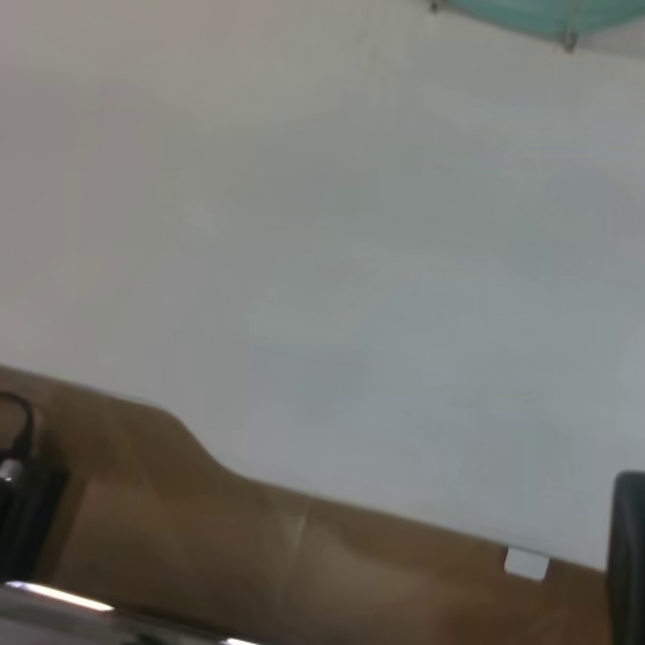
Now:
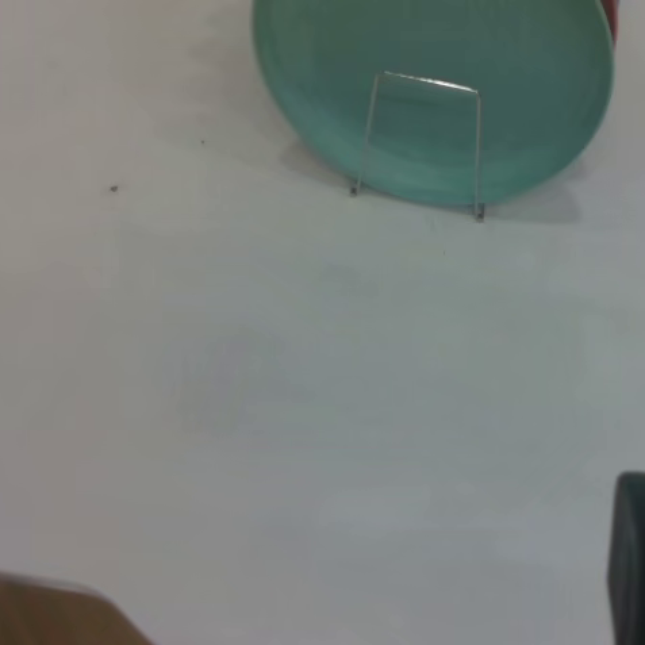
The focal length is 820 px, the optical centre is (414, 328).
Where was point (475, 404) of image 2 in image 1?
[539, 260]
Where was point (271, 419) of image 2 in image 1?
[333, 257]
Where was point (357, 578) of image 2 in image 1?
[407, 419]
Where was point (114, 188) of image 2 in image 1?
out of view
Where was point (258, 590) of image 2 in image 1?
[314, 421]
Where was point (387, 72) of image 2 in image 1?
out of view
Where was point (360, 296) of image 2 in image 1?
[432, 132]
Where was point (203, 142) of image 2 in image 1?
out of view
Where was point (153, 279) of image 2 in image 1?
[219, 94]
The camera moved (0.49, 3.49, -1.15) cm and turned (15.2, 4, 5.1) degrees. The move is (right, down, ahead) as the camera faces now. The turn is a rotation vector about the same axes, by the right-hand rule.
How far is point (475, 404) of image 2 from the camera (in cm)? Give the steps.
In image 1: (539, 260)
Lens distortion: small
With the camera's turn undone = (539, 260) rotated by (-15.2, -4, -5.1) degrees = (485, 470)
Disparity in y = 470 - 404 = 66 px
Pixels from centre = 470 - 328 = 142 px
Depth = (focal length * move down - pixels from centre * move ahead) / disparity = (820 * 3.49 - 142 * (-1.15)) / 66 = (2861.8 - (-163.3)) / 66 = 3025.1 / 66 = 45.8 cm
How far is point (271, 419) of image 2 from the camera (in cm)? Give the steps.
In image 1: (333, 257)
Lens distortion: small
With the camera's turn undone = (333, 257) rotated by (-15.2, -4, -5.1) degrees = (277, 487)
Disparity in y = 487 - 419 = 68 px
Pixels from centre = 487 - 328 = 159 px
Depth = (focal length * move down - pixels from centre * move ahead) / disparity = (820 * 3.49 - 159 * (-1.15)) / 68 = (2861.8 - (-182.85)) / 68 = 3044.65 / 68 = 44.8 cm
